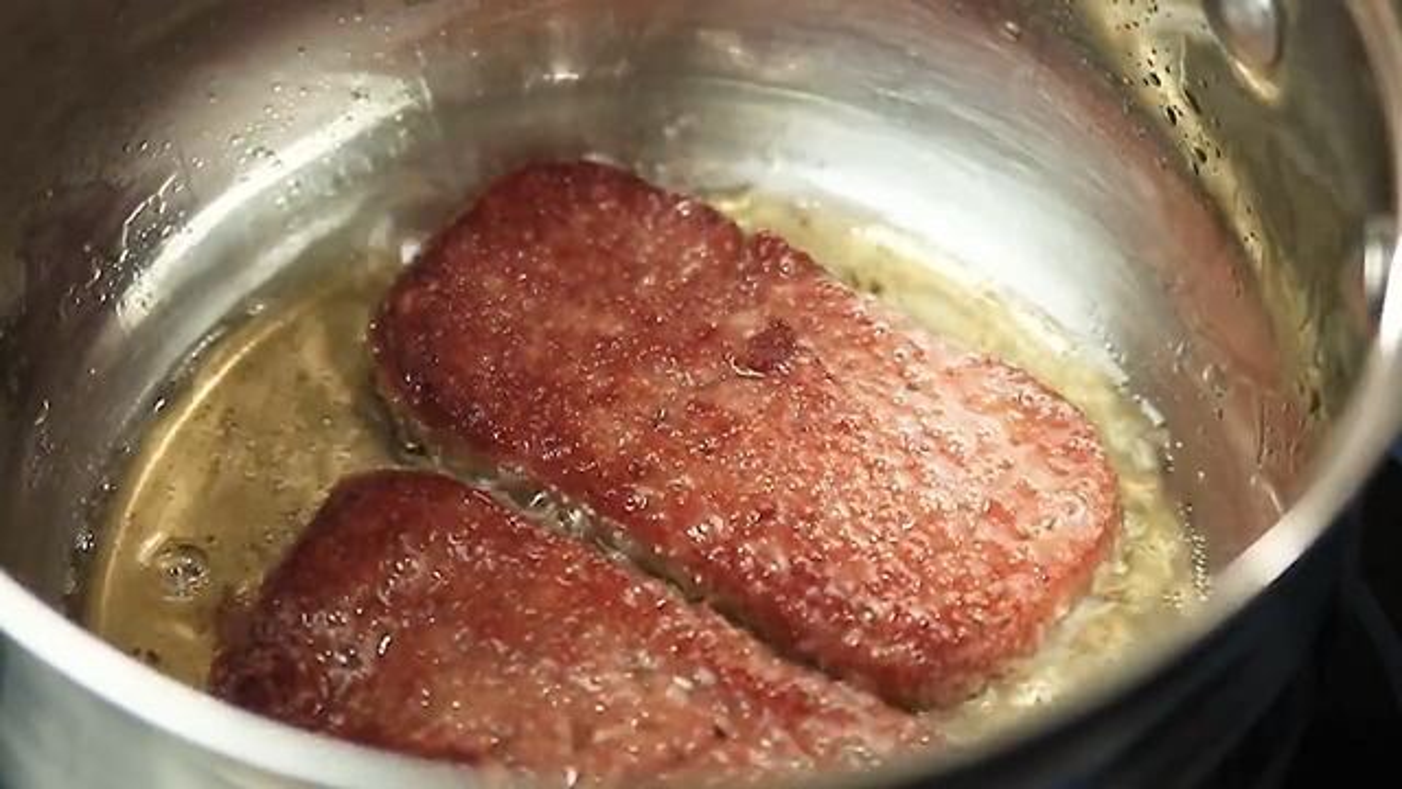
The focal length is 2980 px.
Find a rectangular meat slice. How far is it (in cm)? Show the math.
Location: (754, 426)
Edge pixels: (419, 261), (1083, 590)
Size in pixels = √((1083 − 419)² + (590 − 261)²) = 741 px
True size ≈ 8.7 cm
Depth = focal length × true size / size in pixels = 2980 × 8.7 / 741 = 35.0 cm
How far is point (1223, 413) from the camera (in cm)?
36.6
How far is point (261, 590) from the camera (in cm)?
34.0
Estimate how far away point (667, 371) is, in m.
0.354
